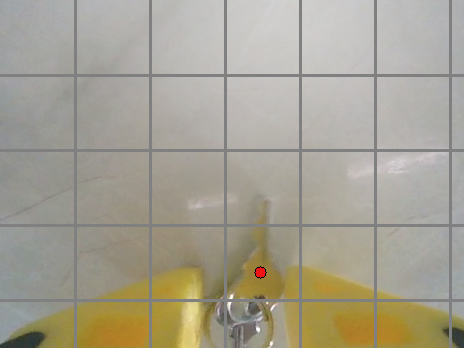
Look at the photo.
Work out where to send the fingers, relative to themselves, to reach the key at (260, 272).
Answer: right 0.4 cm, up 0.5 cm, back 0.0 cm
